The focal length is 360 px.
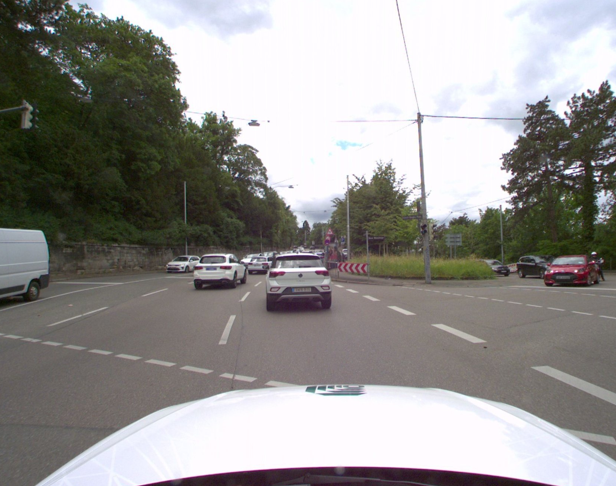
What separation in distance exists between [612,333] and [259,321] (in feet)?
22.3

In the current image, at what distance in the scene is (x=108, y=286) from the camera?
18085mm

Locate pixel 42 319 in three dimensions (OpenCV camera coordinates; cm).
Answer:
(-659, 190, 942)

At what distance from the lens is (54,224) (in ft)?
76.1

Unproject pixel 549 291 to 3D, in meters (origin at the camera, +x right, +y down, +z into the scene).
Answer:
(8.99, 1.79, 12.77)

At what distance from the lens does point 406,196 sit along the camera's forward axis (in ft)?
127

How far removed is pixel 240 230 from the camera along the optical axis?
168 feet

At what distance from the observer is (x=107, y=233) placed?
91.0 feet

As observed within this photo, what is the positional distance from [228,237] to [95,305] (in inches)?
1411

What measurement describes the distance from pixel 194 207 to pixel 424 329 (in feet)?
119

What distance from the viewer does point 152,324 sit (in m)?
8.23

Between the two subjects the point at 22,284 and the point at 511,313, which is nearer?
the point at 511,313

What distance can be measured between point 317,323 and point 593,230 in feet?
115

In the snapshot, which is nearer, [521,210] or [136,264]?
[136,264]

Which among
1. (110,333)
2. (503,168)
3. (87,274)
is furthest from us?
(503,168)

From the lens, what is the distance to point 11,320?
9460 millimetres

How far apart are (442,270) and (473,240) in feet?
164

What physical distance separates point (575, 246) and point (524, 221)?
6.37 meters

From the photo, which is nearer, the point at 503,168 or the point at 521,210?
the point at 503,168

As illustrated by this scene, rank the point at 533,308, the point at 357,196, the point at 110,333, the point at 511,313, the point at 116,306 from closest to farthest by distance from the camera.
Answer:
1. the point at 110,333
2. the point at 511,313
3. the point at 533,308
4. the point at 116,306
5. the point at 357,196

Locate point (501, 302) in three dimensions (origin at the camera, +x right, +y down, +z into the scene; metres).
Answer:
(5.68, 1.71, 10.16)

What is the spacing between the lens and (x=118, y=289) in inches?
674

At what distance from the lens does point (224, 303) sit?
11476mm
